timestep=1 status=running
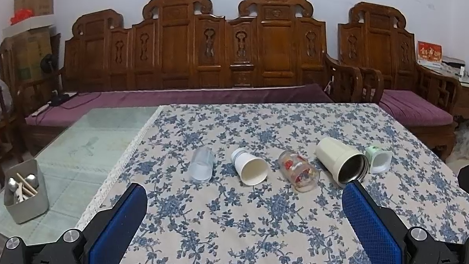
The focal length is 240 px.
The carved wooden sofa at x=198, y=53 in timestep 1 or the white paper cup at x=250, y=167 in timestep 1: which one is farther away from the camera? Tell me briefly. Farther: the carved wooden sofa
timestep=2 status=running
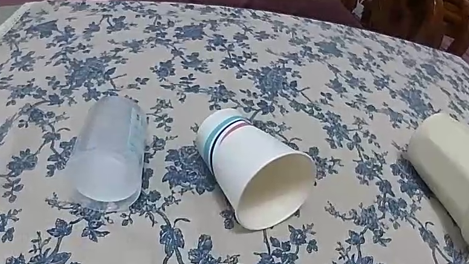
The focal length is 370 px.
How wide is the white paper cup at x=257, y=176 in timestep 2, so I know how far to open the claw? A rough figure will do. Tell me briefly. Probably around 59 mm.
